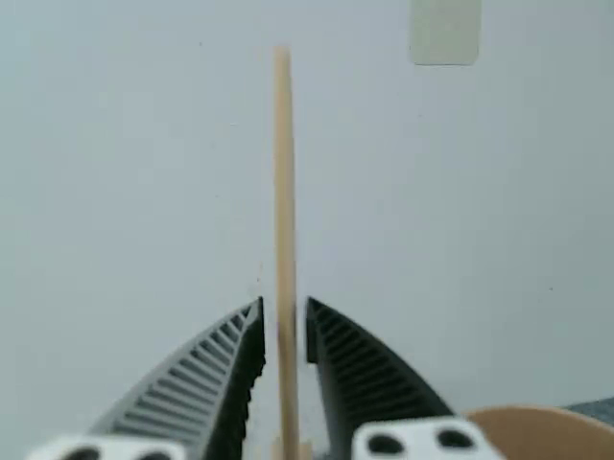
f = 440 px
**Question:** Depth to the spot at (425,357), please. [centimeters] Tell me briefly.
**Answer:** The range from the camera to the spot at (425,357) is 39.2 cm.

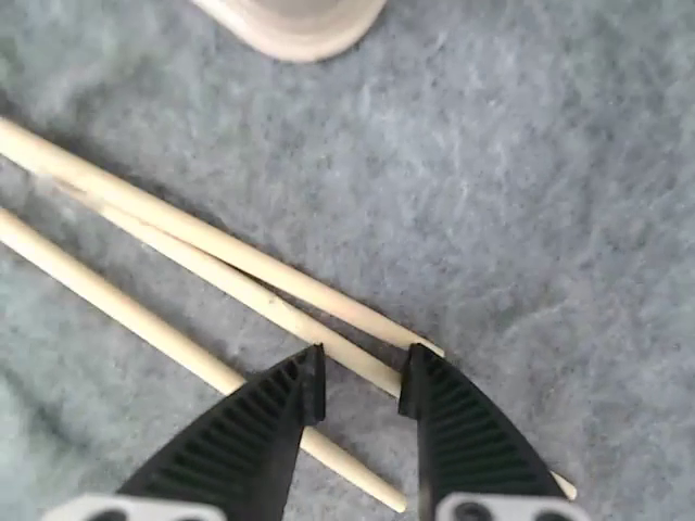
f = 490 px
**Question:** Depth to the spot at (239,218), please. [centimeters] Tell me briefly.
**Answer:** The range from the camera to the spot at (239,218) is 14.6 cm.

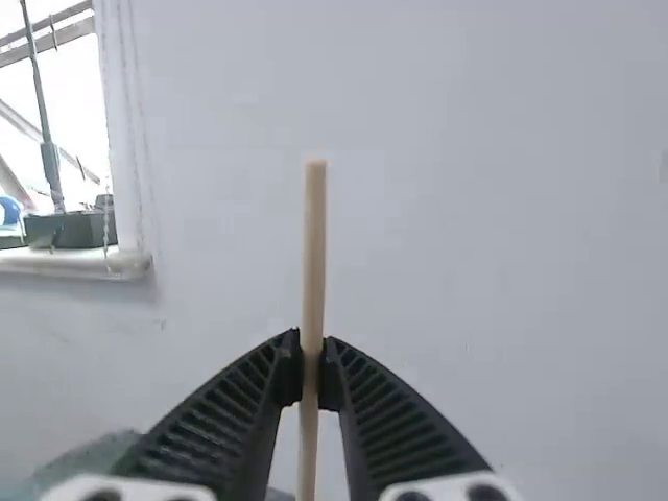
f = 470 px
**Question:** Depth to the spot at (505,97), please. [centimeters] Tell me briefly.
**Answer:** The range from the camera to the spot at (505,97) is 35.9 cm.

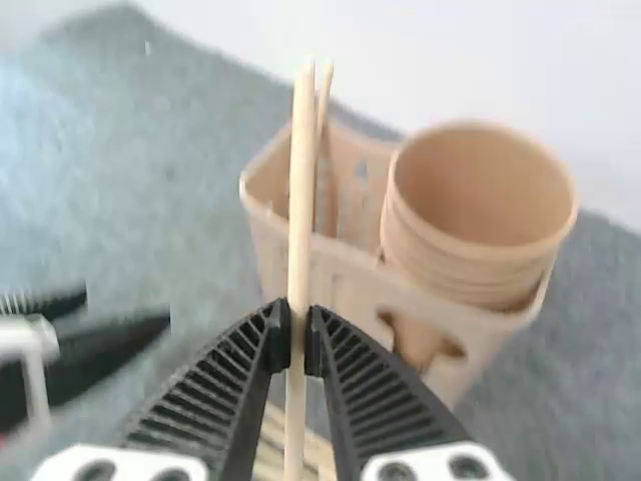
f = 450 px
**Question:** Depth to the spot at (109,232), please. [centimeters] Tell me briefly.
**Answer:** The range from the camera to the spot at (109,232) is 43.4 cm.

